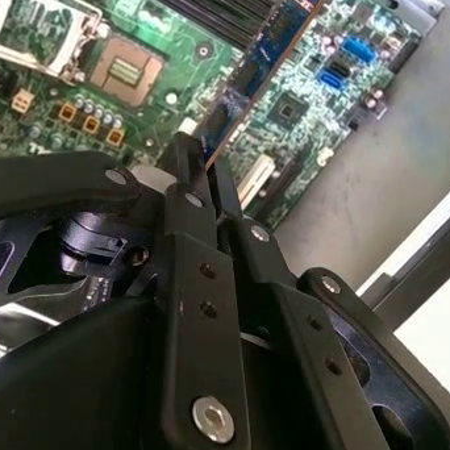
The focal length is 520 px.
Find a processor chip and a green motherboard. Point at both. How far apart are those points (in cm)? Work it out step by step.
Processor chip: pixel (126, 70), depth ~ 34.8 cm
Green motherboard: pixel (155, 50), depth ~ 34.2 cm
Gap in the image plane ~ 2.3 cm
Depth gap = 34.8 - 34.2 = 0.6 cm
Total distance = sqrt(gap in the image plane**2 + depth gap**2) = sqrt(2.3**2 + 0.6**2) = 2.4 cm
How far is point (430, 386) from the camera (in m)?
0.095
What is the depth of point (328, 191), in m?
0.365
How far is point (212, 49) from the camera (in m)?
0.341
